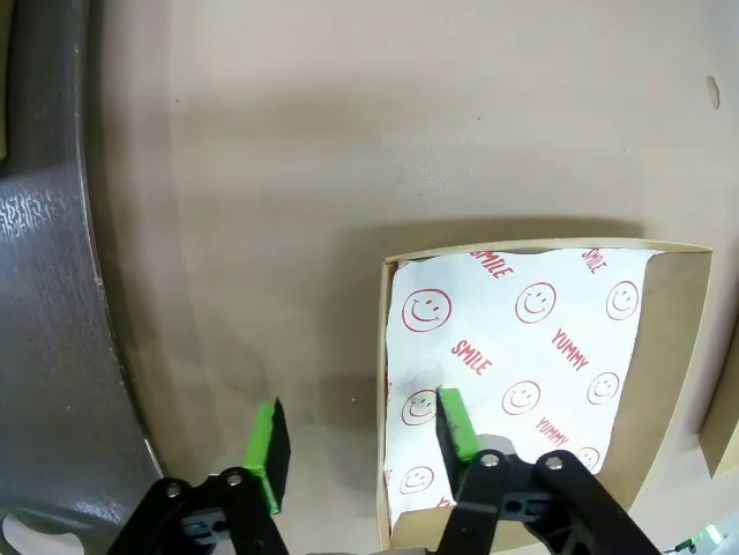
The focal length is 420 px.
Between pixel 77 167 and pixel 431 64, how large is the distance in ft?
0.432

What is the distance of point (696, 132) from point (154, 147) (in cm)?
22.5

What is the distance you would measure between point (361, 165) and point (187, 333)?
3.57 inches

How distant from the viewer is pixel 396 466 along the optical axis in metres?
0.175

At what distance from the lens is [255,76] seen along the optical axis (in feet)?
0.410

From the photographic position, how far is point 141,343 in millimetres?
151

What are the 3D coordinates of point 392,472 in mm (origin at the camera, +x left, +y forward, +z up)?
(-10, 175, -85)

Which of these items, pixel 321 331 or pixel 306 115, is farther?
pixel 321 331

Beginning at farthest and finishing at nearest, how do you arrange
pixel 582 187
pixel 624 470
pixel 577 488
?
pixel 624 470 > pixel 582 187 > pixel 577 488

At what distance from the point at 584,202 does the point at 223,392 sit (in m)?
0.162

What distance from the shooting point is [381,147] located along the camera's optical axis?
136 mm

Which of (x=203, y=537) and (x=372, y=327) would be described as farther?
(x=372, y=327)

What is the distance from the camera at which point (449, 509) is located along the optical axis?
7.28 inches

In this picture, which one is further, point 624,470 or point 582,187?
point 624,470

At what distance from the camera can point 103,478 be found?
16.8 centimetres

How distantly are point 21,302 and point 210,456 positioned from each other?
0.363 ft

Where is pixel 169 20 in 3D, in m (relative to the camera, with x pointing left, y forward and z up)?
(0.070, 0.115, 0.092)

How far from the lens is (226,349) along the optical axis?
154mm

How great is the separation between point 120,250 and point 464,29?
148mm

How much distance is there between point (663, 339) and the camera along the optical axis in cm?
15.2

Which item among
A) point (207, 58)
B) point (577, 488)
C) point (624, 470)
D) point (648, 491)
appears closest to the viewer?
point (577, 488)

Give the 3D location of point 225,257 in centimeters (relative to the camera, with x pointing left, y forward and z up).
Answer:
(5.1, 14.3, 0.9)

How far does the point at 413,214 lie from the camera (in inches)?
5.64
